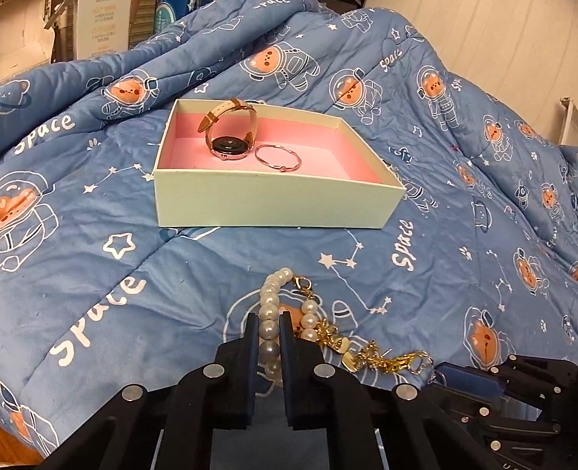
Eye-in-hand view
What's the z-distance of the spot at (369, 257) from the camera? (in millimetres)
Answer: around 211 millimetres
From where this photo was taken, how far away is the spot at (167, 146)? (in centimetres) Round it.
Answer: around 19 centimetres
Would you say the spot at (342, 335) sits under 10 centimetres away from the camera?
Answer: nope
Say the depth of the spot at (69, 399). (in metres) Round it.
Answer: around 0.08 metres
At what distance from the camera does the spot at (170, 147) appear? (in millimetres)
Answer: around 219 millimetres
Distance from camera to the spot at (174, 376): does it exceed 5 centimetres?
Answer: yep
